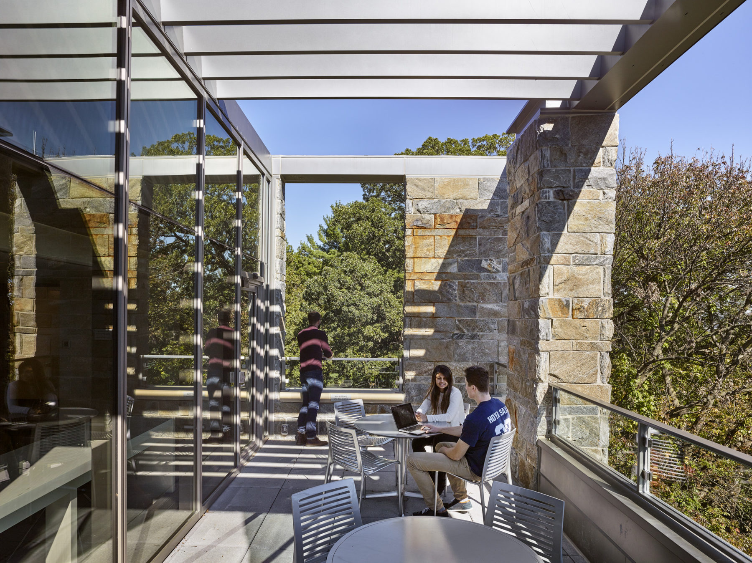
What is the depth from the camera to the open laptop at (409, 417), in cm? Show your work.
Edge pixels: (403, 404), (418, 435)
Real size across the view ≈ 29.6 cm
Size in the image = sqrt((418 - 403)^2 + (435 - 404)^2) = 34 px
Focal length ≈ 500 px
Distance = focal length * real size / size in the image = 500 * 29.6 / 34 = 435.3 cm
